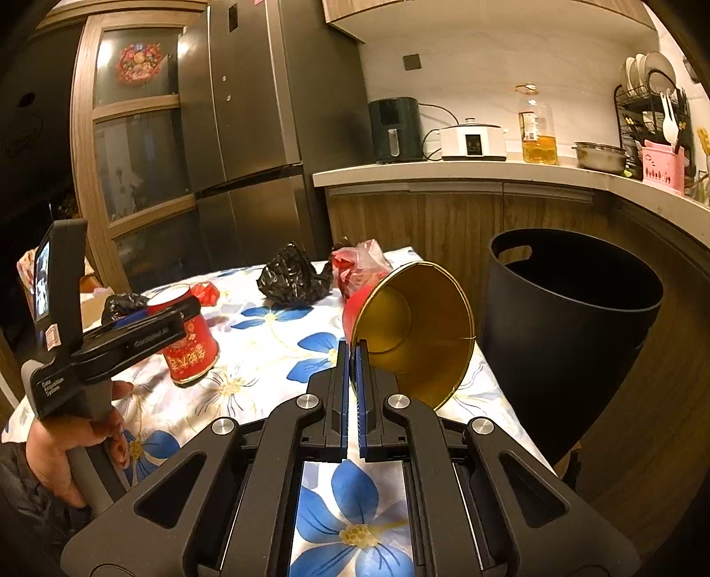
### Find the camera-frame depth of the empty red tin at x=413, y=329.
Around 17.1 centimetres.

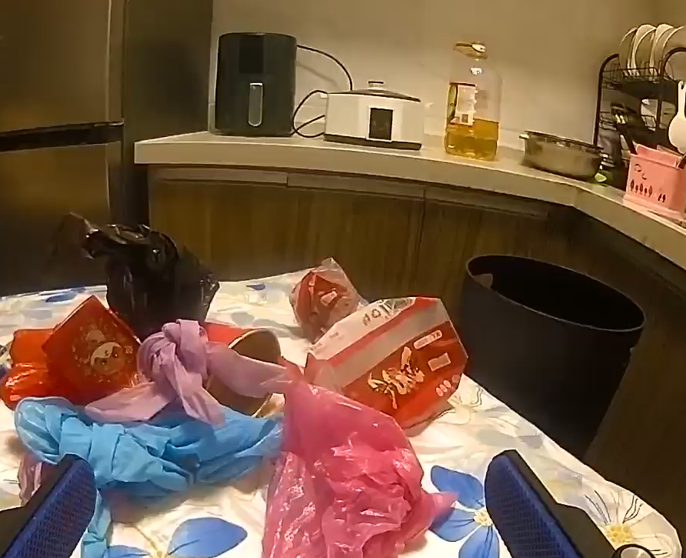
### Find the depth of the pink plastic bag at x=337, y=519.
Around 20.7 centimetres.

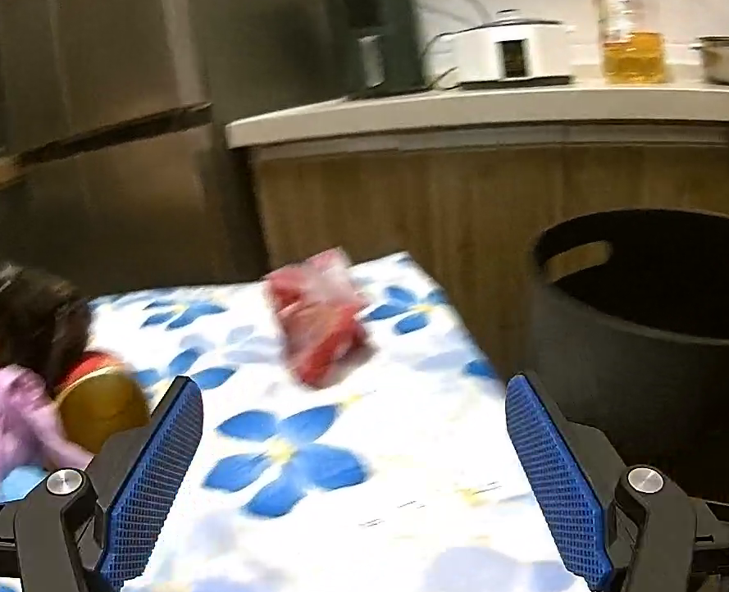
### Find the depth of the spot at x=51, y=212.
Around 110.3 centimetres.

